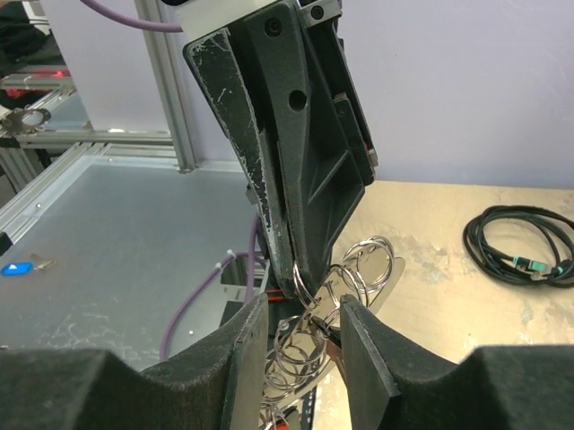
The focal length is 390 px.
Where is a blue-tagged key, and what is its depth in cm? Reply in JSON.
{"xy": [15, 269], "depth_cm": 57.3}
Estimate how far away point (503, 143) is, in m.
0.69
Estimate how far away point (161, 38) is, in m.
0.62
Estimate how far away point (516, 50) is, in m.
0.59
